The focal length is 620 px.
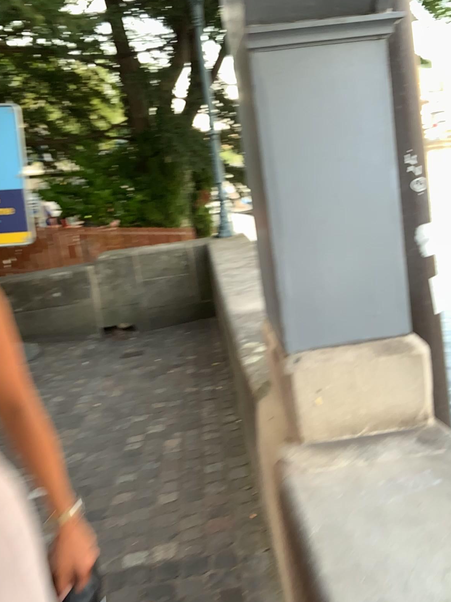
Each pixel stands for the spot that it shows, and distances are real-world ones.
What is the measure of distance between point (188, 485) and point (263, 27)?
6.82ft

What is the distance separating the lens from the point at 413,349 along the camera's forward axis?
150 cm

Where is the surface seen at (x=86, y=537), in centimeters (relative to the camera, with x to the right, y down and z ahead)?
(-26, 44, 116)

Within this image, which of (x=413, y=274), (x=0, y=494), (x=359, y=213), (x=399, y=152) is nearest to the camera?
(x=0, y=494)

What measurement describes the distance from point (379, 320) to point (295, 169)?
41 cm

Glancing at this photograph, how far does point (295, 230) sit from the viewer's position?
143 cm

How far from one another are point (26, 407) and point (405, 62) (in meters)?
1.24

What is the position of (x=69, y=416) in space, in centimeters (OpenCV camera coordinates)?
(-100, 74, 400)

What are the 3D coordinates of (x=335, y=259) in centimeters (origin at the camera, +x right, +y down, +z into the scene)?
(26, -10, 146)

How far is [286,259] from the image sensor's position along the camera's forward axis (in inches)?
56.8

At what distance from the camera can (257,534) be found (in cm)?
235

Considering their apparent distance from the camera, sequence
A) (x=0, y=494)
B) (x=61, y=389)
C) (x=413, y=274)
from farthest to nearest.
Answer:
1. (x=61, y=389)
2. (x=413, y=274)
3. (x=0, y=494)

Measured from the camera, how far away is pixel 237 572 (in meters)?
2.17

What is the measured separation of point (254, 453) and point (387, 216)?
1.06 metres

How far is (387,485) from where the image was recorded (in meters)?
1.29

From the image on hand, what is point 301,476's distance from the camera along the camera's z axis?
1372mm

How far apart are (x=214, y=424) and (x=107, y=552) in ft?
3.79

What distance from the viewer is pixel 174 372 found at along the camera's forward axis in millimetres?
4559

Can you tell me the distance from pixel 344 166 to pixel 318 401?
0.56m

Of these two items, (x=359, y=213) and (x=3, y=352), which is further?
(x=359, y=213)

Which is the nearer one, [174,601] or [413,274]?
[413,274]

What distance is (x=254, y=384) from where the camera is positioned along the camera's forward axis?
2072 millimetres
